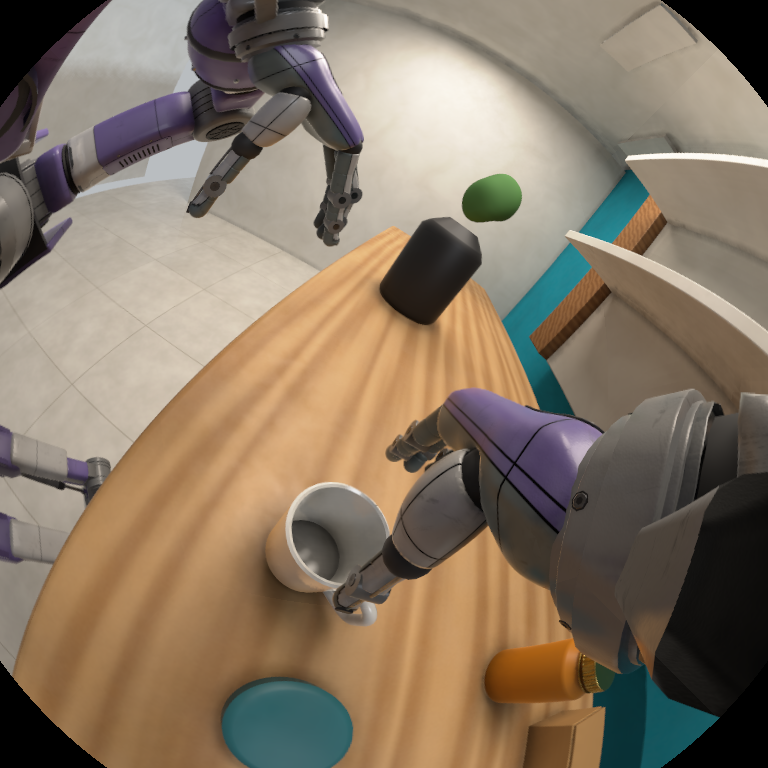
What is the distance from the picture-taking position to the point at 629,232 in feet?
3.604

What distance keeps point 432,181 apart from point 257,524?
2.875 meters

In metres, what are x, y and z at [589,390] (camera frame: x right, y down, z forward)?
(1.010, 0.032, 1.151)

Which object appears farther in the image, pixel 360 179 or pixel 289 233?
pixel 289 233

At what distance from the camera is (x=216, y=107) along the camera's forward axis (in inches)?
7.13

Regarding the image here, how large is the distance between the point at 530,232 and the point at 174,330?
10.123ft

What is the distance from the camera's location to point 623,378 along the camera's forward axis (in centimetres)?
97.5

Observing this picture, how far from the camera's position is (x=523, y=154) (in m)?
1.830

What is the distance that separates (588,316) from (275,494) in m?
1.797

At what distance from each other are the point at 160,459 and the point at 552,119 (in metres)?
3.402

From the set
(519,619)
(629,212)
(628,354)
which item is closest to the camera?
(519,619)

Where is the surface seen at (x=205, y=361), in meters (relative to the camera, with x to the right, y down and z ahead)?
(-1.006, -0.127, 1.389)

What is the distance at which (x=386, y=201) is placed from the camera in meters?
2.367

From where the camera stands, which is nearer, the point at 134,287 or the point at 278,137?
the point at 278,137

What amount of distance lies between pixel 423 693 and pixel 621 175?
3.717 metres

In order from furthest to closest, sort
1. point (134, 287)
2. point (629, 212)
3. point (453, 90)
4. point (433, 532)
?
point (453, 90)
point (629, 212)
point (134, 287)
point (433, 532)

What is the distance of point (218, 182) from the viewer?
13.4 cm

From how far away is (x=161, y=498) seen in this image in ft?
0.605

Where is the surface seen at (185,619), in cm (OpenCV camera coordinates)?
(-15.5, 18.4, 12.9)

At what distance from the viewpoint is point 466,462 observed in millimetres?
86

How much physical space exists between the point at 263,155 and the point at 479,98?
223.3 centimetres

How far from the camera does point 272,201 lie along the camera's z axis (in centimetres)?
246.3

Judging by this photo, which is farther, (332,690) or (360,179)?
(360,179)
